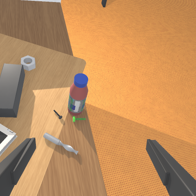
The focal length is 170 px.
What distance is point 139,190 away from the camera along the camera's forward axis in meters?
1.149

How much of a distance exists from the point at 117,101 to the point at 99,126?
0.981 feet

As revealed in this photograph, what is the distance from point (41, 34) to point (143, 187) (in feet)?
3.664

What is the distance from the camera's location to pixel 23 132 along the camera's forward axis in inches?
16.29

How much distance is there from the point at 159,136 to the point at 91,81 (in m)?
0.738

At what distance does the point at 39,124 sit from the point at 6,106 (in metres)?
0.088

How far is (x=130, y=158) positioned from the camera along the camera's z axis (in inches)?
49.32

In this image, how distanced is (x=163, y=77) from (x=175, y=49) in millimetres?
551

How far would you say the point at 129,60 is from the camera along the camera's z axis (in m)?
1.817

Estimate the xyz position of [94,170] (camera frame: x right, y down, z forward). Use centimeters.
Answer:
(-0.9, 16.9, 40.0)

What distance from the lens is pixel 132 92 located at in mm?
1591

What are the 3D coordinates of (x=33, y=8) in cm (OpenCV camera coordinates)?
(-25.5, -35.1, 67.9)

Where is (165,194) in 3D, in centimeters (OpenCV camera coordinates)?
(45.2, 65.1, 116.8)

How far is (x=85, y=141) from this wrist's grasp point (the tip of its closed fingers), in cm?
32.4

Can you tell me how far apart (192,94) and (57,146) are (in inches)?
66.67

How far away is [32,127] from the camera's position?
42.6 cm

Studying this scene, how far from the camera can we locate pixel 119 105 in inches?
58.41

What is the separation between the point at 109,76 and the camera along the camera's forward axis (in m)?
1.643

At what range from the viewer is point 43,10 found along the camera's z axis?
0.689m
